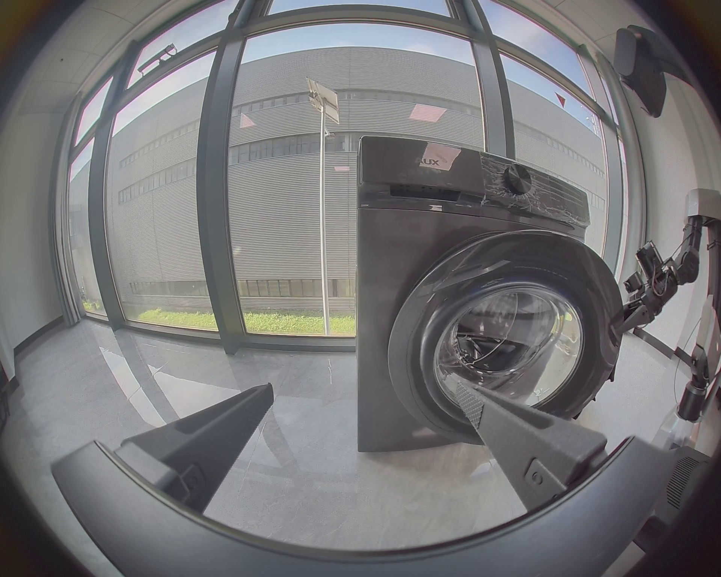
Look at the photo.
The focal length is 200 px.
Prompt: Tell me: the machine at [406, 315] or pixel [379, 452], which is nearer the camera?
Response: machine at [406, 315]

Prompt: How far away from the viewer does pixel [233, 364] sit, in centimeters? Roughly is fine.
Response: 91

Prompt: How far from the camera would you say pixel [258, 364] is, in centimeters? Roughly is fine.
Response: 93

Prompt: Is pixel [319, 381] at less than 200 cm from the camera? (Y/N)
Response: Y

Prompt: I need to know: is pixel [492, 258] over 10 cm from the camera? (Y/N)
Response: Y

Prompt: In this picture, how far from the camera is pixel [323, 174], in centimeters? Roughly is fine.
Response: 84

